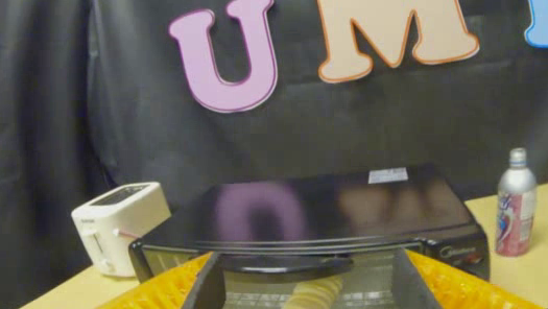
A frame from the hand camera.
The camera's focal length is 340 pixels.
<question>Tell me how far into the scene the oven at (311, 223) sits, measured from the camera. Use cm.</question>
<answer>31.4cm</answer>
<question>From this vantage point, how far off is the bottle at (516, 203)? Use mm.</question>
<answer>409mm</answer>
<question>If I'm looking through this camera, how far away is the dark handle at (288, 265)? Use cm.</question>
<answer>25.4cm</answer>
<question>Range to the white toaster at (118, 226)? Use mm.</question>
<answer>550mm</answer>
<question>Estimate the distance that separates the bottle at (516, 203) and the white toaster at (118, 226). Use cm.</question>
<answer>64.5cm</answer>
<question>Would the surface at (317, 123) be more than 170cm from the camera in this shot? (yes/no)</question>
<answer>no</answer>
